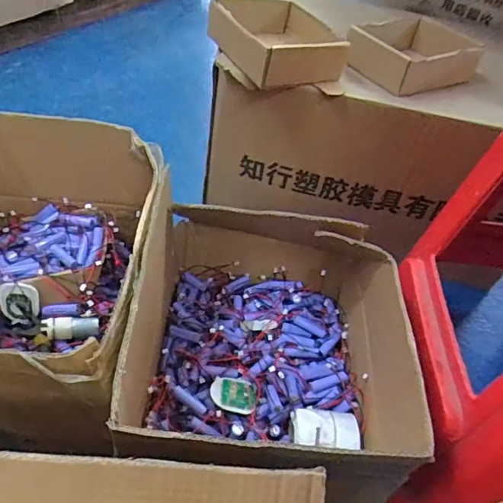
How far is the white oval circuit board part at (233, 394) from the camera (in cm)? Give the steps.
Endpoints: (210, 396), (256, 396)
Physical size ≈ 5.9 cm
Apparent size = 256 - 210 = 46 px
Focal length ≈ 460 px
Depth = focal length · physical size / apparent size = 460 · 5.9 / 46 = 59.0 cm
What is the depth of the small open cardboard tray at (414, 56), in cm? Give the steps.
Endpoints: (349, 66), (480, 42)
Physical size ≈ 19.8 cm
Apparent size = √((480 - 349)² + (66 - 42)²) = 133 px
Depth = focal length · physical size / apparent size = 460 · 19.8 / 133 = 68.5 cm
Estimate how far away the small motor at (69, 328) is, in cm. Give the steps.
Endpoints: (40, 329), (99, 329)
Physical size ≈ 7.3 cm
Apparent size = 99 - 40 = 59 px
Depth = focal length · physical size / apparent size = 460 · 7.3 / 59 = 56.9 cm
